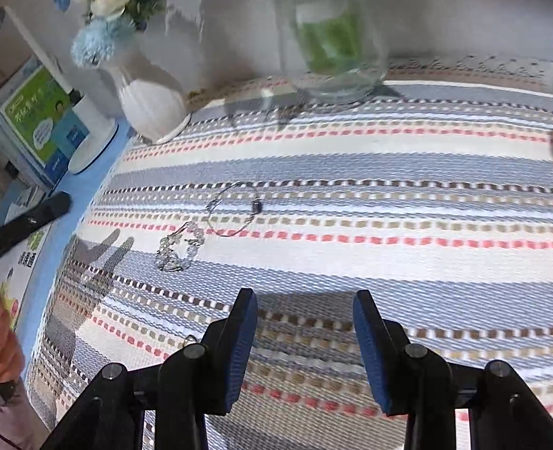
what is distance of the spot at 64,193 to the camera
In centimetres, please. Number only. 19.2
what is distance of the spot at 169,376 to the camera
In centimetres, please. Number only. 6.6
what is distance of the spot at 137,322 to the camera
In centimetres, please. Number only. 25.0
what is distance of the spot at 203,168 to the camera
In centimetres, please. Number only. 33.7
